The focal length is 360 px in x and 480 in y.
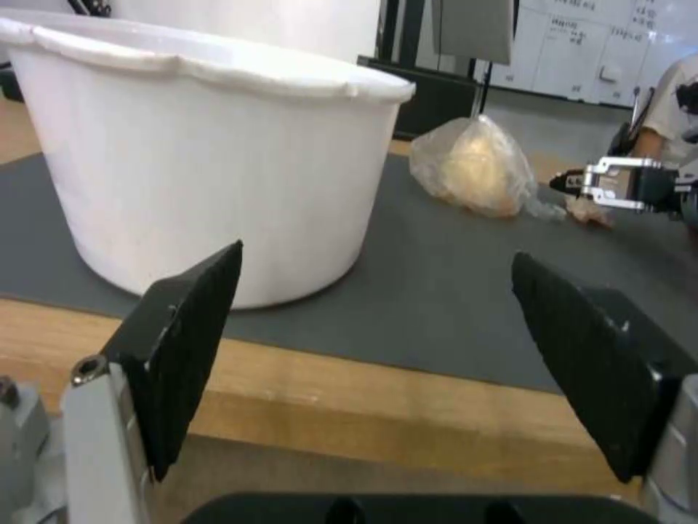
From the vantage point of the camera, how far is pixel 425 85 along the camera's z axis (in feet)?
1.956

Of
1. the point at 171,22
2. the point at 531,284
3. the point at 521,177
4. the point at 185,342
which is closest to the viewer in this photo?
the point at 185,342

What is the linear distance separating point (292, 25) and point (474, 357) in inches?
26.83

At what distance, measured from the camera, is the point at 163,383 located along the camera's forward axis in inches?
3.16

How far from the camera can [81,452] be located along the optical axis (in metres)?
0.060

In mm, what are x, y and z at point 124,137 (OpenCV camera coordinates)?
(-90, -38, 140)

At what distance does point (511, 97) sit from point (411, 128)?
2685mm

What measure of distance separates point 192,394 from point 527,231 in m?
0.335

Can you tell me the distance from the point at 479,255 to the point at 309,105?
0.196 m

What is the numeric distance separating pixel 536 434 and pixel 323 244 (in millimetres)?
123

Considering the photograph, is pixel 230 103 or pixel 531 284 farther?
pixel 230 103

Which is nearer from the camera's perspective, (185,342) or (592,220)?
(185,342)

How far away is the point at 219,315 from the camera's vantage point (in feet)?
0.364

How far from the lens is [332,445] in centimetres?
16.6

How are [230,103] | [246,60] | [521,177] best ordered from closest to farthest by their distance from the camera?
[230,103] → [246,60] → [521,177]

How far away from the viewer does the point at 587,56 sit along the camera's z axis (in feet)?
8.573

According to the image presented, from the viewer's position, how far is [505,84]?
266.2cm

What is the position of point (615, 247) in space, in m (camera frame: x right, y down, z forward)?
(0.263, -0.012, 0.345)

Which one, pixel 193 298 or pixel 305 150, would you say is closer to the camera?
pixel 193 298

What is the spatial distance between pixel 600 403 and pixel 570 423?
98mm

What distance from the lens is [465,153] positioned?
1.188ft

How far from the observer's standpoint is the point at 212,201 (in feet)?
0.497

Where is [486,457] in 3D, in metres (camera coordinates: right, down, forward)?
(0.065, 0.068, 0.165)
